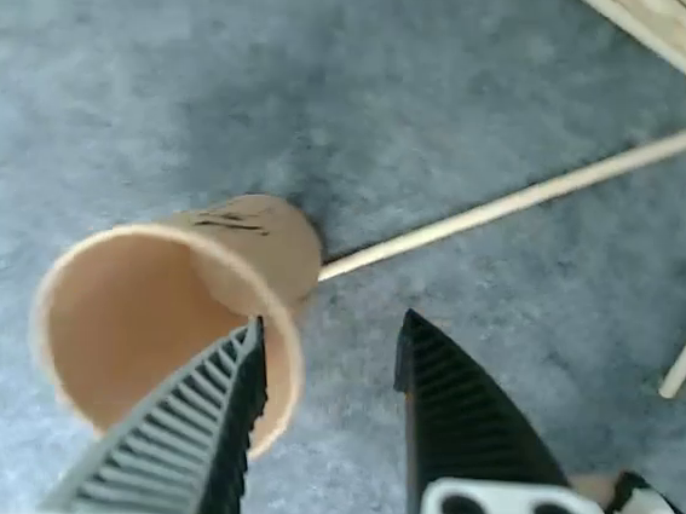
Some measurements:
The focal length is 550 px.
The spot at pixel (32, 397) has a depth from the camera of 0.261 m.
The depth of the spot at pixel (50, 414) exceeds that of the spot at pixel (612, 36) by 0.050 m.
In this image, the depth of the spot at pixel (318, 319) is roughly 0.247 m.
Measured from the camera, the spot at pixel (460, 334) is 0.243 m away.
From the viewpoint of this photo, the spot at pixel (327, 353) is 0.250 m away.
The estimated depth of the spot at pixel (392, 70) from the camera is 0.218 m.
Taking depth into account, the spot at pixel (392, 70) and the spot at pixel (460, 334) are 0.115 m apart.
